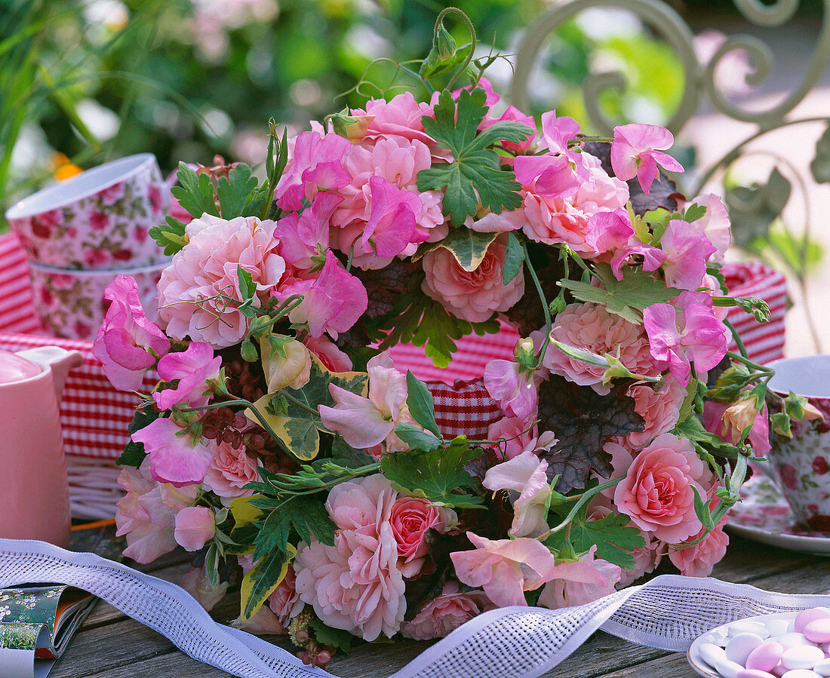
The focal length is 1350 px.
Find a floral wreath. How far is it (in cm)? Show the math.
Pixel: (367, 437)
Edge pixels: (133, 421), (766, 312)
Span in the image = √((766 − 133)² + (421 − 312)²) = 642 px
Actual span ≈ 30.4 cm
Distance from the camera = focal length × actual span / span in the image = 1350 × 30.4 / 642 = 63.9 cm
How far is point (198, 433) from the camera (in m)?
0.618
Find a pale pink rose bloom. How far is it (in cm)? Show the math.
Pixel: (355, 563)
Edge pixels: (354, 633), (360, 479)
Span in the image = √((360 − 354)² + (633 − 479)²) = 154 px
Actual span ≈ 7.2 cm
Distance from the camera = focal length × actual span / span in the image = 1350 × 7.2 / 154 = 63.1 cm
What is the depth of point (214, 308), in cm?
62.5
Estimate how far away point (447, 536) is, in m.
0.652
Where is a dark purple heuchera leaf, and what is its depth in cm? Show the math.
Pixel: (582, 428)
Edge pixels: (563, 491), (594, 390)
Span in the image = √((594 − 563)² + (491 − 390)²) = 106 px
Actual span ≈ 5.1 cm
Distance from the camera = focal length × actual span / span in the image = 1350 × 5.1 / 106 = 65.0 cm
